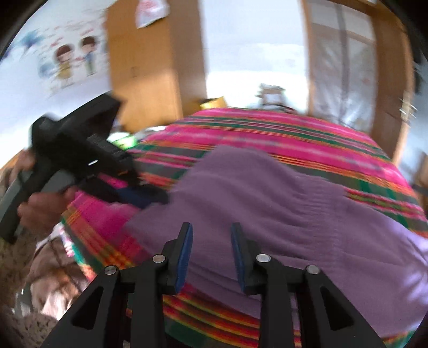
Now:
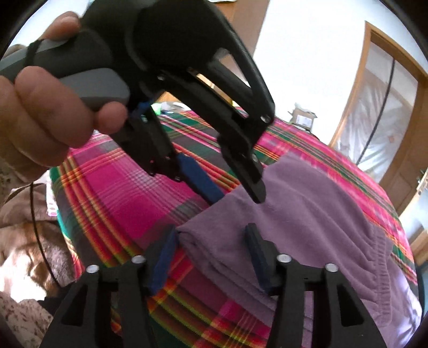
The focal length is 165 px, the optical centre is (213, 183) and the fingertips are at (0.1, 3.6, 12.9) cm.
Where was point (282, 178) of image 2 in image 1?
[206, 168]
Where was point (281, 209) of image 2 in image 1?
[201, 198]
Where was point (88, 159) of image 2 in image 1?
[82, 202]
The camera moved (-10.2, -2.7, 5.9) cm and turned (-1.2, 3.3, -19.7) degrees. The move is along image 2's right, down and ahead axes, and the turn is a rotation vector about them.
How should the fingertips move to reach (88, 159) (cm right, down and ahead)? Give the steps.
In image 1: (82, 202)
Lens distortion: too large to triangulate
Depth ~ 17.2 cm
Right of the camera ~ -16.8 cm
Down from the camera ~ -3.1 cm
Offset = (right, down, depth) - fingertips = (-16.8, -3.1, 17.2) - (0.1, 3.6, 12.9) = (-16.9, -6.7, 4.3) cm
Would the fingertips close on that exact spot? no
